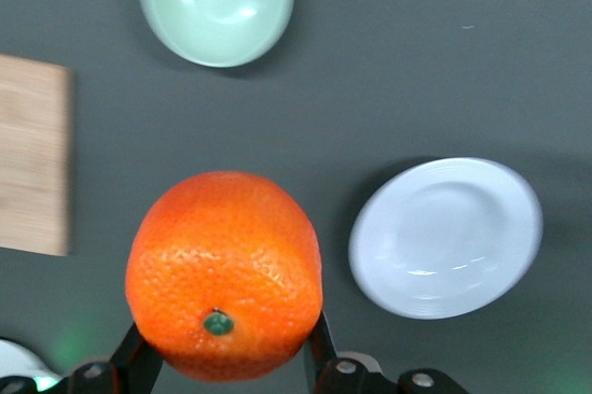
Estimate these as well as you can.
Input: What would you say the width of the plate at <445, 236> is? Roughly is fine.
Output: Width-wise, the plate at <445, 236> comes in at 229 mm.
Input: Ignore everything else; how wide is the orange? Roughly is fine.
Output: The orange has a width of 62 mm.
Input: When you look at this picture and think about how far things are from the camera, which would you say is nearer, the plate at <445, 236> or the orange?
Output: Between the orange and the plate at <445, 236>, the nearer to the camera turns out to be the orange.
